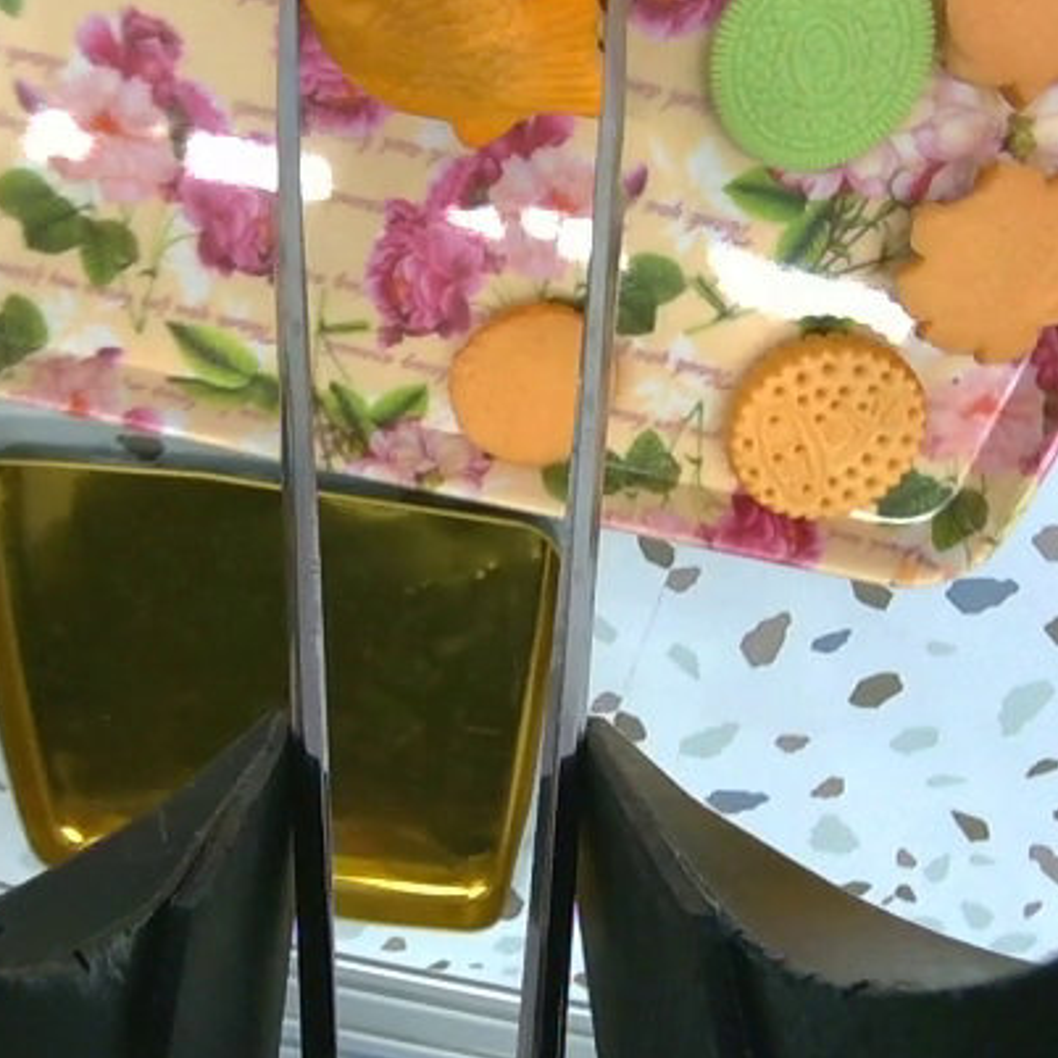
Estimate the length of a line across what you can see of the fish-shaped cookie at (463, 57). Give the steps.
Real size ≈ 4.8 cm
Opposite edges: (332, 57), (598, 57)
Size in pixels = 598 - 332 = 266 px
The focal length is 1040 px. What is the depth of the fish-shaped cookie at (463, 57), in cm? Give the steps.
Distance from the camera = focal length · real size / size in pixels = 1040 · 4.8 / 266 = 18.8 cm
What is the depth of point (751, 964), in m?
0.06
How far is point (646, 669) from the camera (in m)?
0.32
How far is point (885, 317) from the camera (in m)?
0.24
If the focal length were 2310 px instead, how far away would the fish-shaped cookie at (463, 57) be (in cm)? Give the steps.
Distance from the camera = focal length · real size / size in pixels = 2310 · 4.8 / 266 = 41.7 cm
